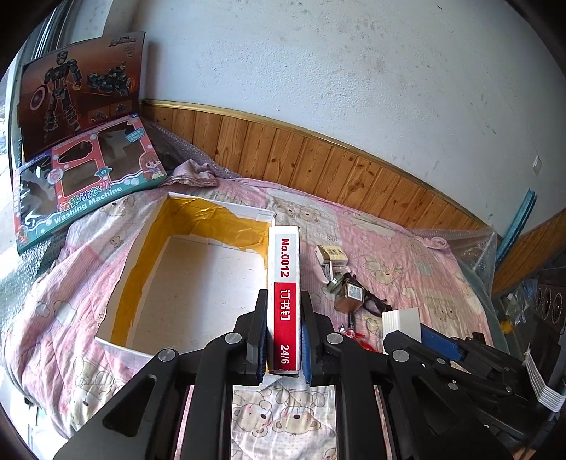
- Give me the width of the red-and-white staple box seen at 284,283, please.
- Just about 1.4 cm.
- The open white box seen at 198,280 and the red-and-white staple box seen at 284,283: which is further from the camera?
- The open white box is further away.
